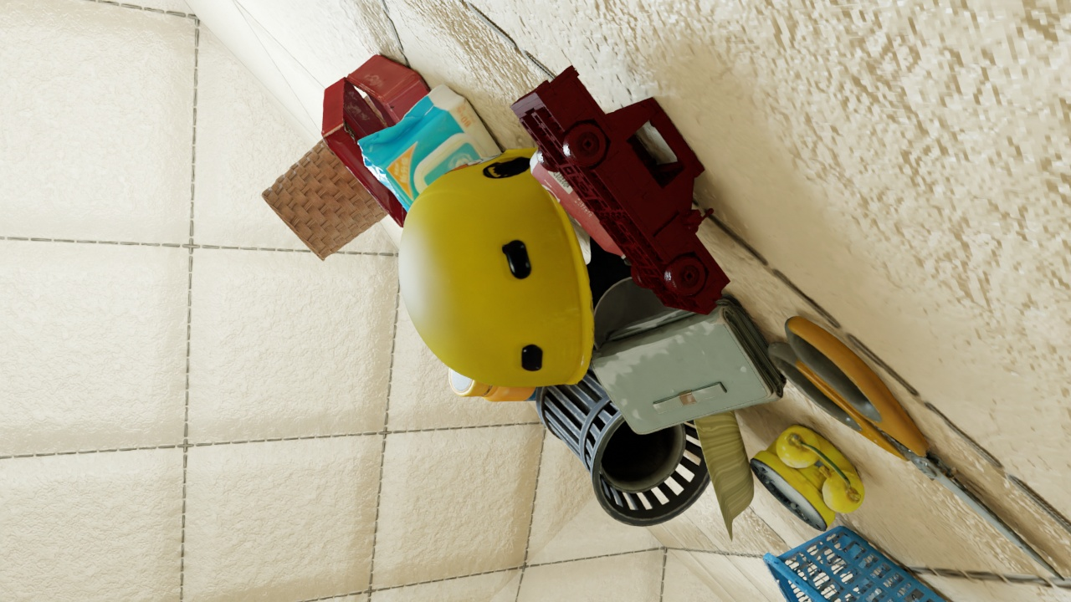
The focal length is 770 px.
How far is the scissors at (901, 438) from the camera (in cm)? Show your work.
Edges: (780, 342), (1061, 577)
Real span across the line of sight ≈ 23.5 cm
Span in pixels = sqrt((1061 - 780)^2 + (577 - 342)^2) = 366 px
Distance = focal length * real span / span in pixels = 770 * 23.5 / 366 = 49.4 cm
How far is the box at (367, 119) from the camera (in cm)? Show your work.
Edges: (408, 67), (382, 208)
Real span across the line of sight ≈ 16.7 cm
Span in pixels = sqrt((408 - 382)^2 + (208 - 67)^2) = 143 px
Distance = focal length * real span / span in pixels = 770 * 16.7 / 143 = 89.9 cm
